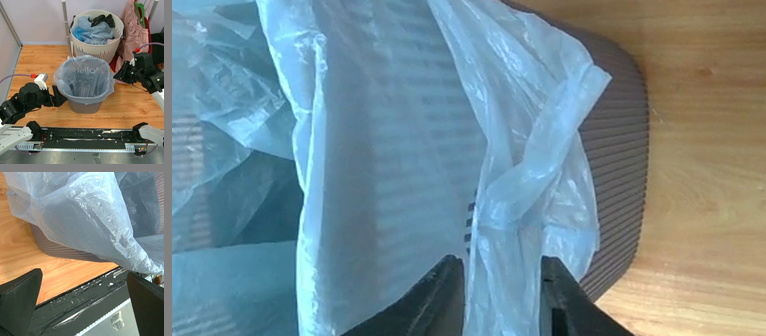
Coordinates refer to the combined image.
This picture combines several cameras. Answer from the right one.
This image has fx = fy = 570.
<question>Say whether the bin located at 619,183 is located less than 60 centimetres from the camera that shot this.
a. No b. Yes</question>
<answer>b</answer>
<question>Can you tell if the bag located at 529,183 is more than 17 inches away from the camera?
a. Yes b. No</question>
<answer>b</answer>
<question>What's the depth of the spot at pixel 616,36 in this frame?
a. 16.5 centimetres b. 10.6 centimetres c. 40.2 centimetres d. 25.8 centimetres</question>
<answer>c</answer>
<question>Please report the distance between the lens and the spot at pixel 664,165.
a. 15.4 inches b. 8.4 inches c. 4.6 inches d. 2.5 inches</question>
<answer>a</answer>
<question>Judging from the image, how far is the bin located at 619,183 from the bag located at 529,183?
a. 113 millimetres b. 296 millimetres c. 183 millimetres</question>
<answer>c</answer>
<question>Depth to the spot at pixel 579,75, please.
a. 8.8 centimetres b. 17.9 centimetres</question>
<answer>b</answer>
